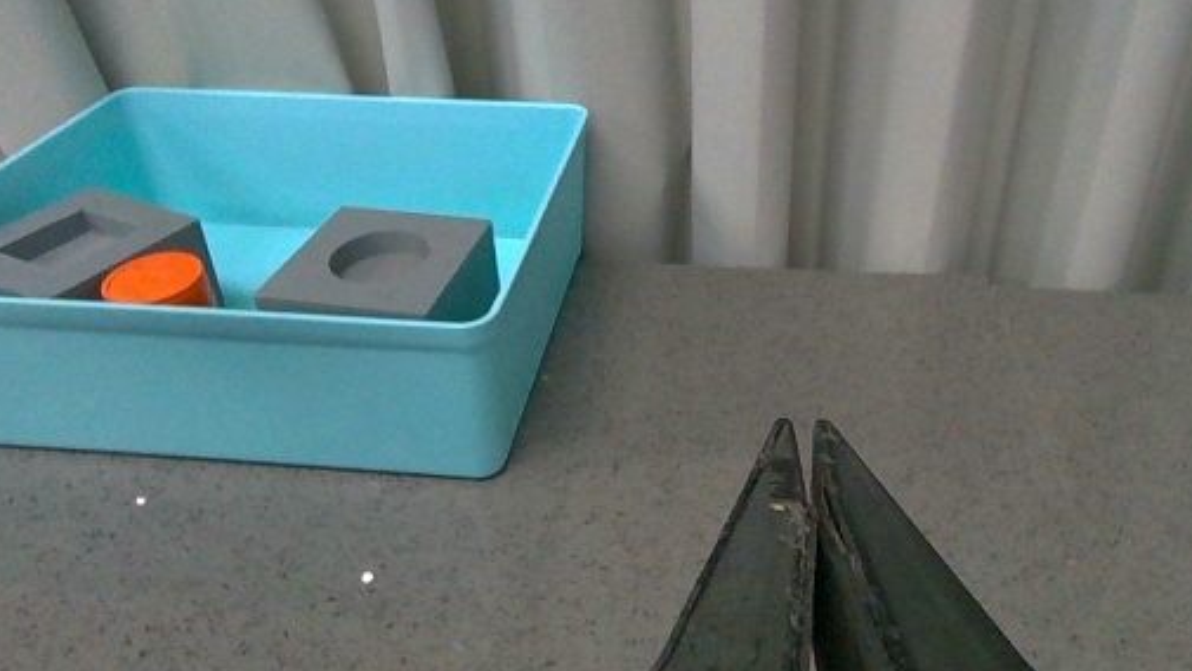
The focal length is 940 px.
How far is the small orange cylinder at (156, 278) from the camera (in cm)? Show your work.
Physical size ≈ 5.0 cm
Endpoints: (105, 278), (208, 278)
Apparent size = 208 - 105 = 103 px
Depth = focal length * physical size / apparent size = 940 * 5.0 / 103 = 45.6 cm
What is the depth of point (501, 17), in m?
0.601
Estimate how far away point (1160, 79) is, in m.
0.555
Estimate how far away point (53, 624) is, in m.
0.389
